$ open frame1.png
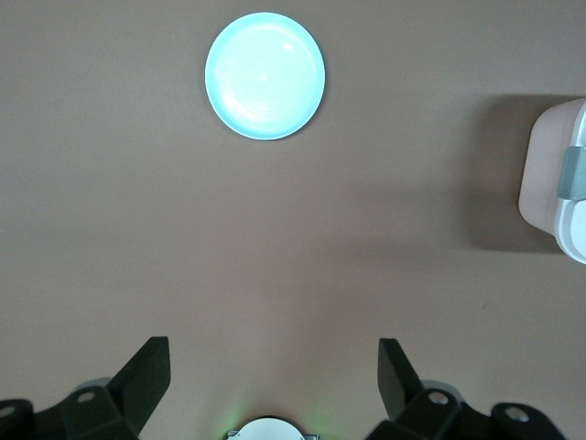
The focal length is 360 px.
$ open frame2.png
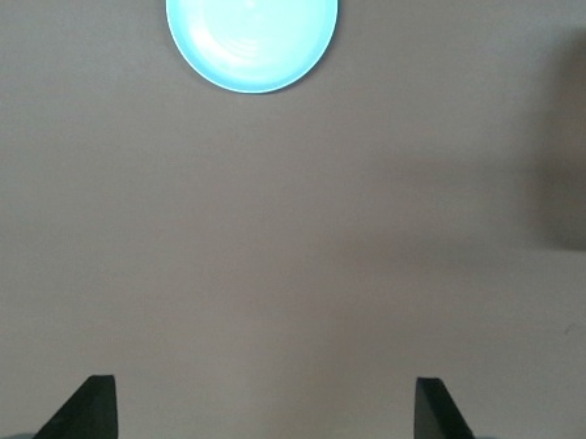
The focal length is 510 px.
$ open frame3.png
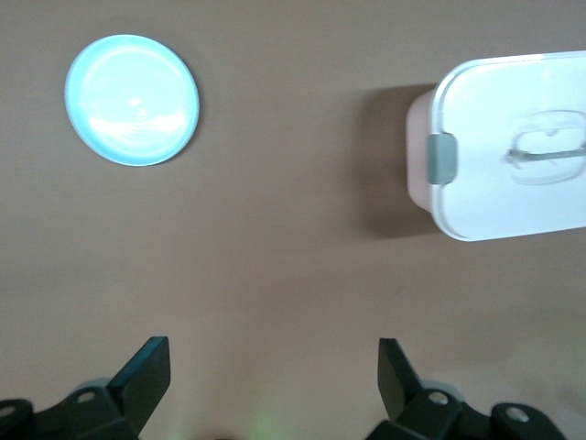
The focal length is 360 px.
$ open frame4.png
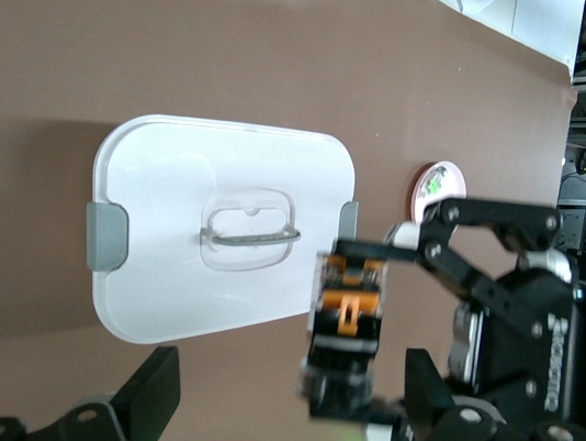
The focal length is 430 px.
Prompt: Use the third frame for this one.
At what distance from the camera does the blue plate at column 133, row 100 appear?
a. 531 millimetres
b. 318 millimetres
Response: a

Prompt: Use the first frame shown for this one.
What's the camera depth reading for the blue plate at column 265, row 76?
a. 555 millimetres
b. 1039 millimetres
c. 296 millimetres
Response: a

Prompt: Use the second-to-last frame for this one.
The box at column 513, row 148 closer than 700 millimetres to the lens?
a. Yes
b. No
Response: a

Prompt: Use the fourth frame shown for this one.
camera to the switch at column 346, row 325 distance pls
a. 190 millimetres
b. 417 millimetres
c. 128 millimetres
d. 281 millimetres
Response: a

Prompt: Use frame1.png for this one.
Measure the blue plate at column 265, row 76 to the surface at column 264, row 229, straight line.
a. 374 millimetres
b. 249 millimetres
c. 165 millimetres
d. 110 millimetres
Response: b

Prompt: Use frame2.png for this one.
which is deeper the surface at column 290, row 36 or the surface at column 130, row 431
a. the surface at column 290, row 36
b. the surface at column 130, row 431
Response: b

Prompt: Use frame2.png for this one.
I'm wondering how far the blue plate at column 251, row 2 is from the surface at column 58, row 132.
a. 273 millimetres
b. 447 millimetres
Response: a

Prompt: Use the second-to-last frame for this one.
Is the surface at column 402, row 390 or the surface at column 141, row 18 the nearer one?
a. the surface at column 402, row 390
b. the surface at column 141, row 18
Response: a

